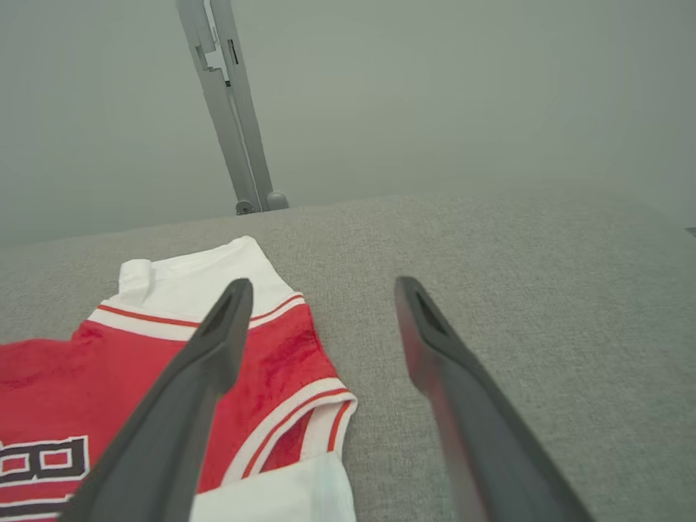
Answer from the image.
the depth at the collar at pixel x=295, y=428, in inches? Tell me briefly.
The camera is 7.1 inches from the collar at pixel x=295, y=428.

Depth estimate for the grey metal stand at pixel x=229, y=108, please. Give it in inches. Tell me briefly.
Estimated at 21.2 inches.

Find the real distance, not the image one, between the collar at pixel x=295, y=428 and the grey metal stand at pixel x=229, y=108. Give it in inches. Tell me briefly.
Straight line: 20.0 inches.

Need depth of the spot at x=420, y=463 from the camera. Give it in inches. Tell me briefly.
Maybe 7.0 inches.

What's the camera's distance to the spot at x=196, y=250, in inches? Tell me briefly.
The depth is 12.5 inches.

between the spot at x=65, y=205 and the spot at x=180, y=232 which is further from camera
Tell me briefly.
It's the spot at x=65, y=205.

